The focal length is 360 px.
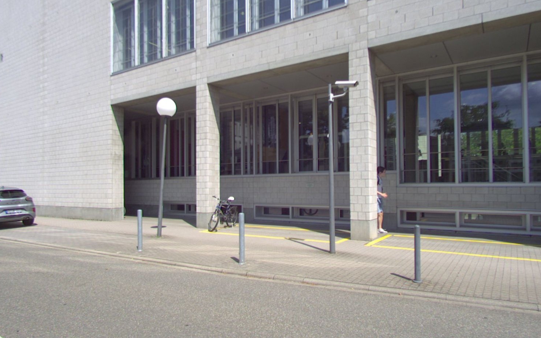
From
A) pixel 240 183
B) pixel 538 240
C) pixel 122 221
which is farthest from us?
pixel 122 221

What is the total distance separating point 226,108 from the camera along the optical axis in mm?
15196

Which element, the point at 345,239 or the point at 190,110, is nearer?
the point at 345,239

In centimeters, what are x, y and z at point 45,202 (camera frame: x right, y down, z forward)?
(-1102, 157, 1760)

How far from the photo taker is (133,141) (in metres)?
18.4

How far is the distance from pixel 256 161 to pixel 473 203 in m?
9.23

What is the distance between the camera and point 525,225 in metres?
10.1

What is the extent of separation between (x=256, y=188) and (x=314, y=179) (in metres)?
2.47

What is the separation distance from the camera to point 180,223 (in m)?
14.7

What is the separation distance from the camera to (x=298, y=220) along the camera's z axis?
13.5 metres

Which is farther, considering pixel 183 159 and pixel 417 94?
pixel 183 159

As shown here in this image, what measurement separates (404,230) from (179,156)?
34.5ft

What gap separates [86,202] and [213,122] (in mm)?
7508

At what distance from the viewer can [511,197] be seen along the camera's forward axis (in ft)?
31.6

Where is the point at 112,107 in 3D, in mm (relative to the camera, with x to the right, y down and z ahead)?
(-6575, -2474, 15069)

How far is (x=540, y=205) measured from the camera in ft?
30.5

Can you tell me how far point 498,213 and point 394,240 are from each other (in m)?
3.05

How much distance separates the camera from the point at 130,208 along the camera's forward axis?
1813 centimetres

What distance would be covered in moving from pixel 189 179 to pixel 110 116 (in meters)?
4.16

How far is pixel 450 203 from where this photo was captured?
1041cm

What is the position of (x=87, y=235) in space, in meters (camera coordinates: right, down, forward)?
(-6.02, 2.11, 11.82)

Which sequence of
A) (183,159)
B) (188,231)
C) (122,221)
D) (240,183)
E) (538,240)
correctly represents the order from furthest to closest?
(183,159), (122,221), (240,183), (188,231), (538,240)

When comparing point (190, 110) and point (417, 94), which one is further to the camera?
point (190, 110)
